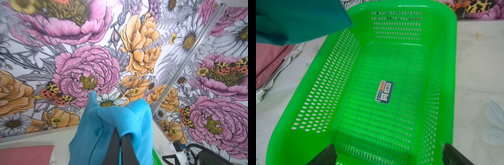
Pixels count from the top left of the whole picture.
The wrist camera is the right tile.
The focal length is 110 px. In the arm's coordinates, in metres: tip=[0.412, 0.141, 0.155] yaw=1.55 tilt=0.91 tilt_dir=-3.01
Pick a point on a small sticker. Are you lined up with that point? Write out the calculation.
Small sticker: pixel (384, 91)
Where the gripper would land if it went straight down: (402, 144)
Offset right in the image ≈ -0.037 m
Offset up in the image ≈ 0.113 m
Image right, in the arm's axes = (cos(yaw), sin(yaw)) = (cos(1.55), sin(1.55)) = (0.021, 1.000)
Image up, in the arm's axes = (-sin(yaw), cos(yaw)) = (-1.000, 0.021)
Move = offset right × image right + offset up × image up = -0.037 × (0.021, 1.000) + 0.113 × (-1.000, 0.021) = (-0.114, -0.035) m
New position = tip + move = (0.412, 0.141) + (-0.114, -0.035) = (0.298, 0.106) m
Length of the move = √((-0.114)² + (-0.035)²) = 0.119 m
Lined up (within 0.02 m)? 0.119 ≥ 0.02, so no
